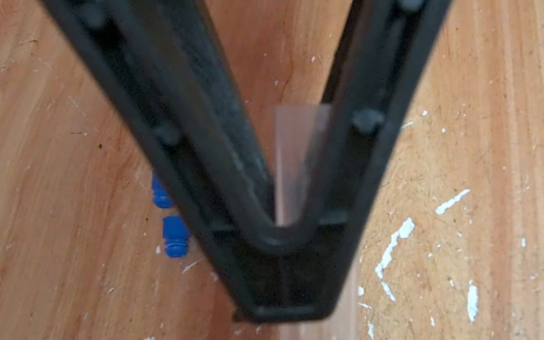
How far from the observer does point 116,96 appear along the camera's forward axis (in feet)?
0.21

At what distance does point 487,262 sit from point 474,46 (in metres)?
0.12

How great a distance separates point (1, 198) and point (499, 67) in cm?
35.3

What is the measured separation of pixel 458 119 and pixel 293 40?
0.405 feet

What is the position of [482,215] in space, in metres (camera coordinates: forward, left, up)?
(0.206, -0.102, -0.020)

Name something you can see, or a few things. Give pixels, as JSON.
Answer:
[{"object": "loose stoppers", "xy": [175, 236]}]

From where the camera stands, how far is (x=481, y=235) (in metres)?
0.20

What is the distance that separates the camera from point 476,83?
23.7 centimetres

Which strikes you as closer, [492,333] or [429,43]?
[429,43]

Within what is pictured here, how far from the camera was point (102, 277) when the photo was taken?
291 mm

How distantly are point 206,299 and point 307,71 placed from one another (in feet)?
0.47

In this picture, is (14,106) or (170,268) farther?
(14,106)

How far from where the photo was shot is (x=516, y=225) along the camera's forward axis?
0.20 m

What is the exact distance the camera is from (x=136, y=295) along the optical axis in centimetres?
27.4

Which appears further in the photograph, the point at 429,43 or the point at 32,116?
the point at 32,116

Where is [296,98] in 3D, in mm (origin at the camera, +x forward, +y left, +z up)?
(284, -17, 40)

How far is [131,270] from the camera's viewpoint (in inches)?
11.13

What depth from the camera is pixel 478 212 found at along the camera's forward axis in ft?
0.68
